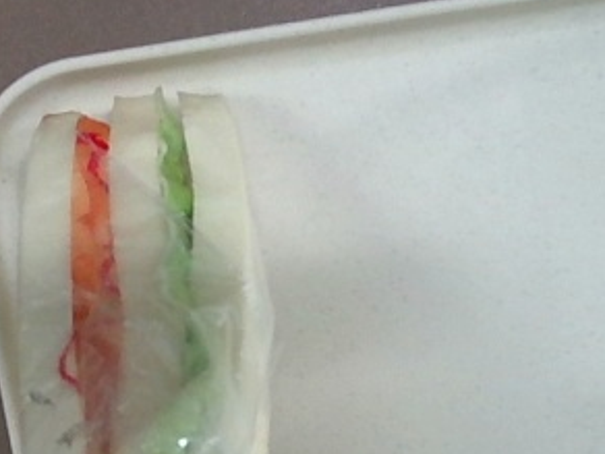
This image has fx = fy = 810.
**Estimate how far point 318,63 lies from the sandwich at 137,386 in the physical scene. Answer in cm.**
12.0

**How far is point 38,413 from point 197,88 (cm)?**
11.5

